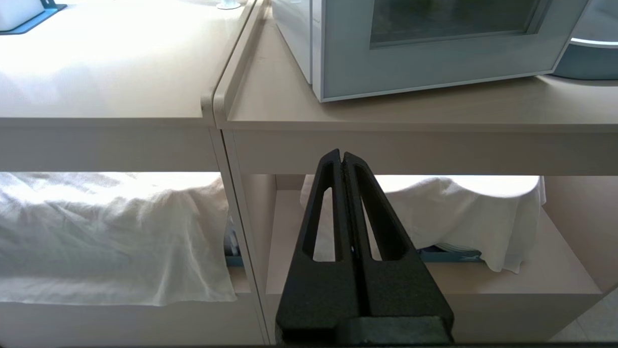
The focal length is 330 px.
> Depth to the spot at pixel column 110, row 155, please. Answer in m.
About 0.480 metres.
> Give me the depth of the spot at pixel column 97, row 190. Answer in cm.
It's roughly 76.3 centimetres from the lens.
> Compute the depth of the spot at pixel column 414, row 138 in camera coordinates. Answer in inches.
The camera is 17.7 inches from the spot at pixel column 414, row 138.
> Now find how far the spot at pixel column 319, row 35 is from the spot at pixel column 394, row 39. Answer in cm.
approx 9.6 centimetres
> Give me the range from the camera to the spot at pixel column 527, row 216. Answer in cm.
71.7 centimetres.
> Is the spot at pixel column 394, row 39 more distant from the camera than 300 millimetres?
yes
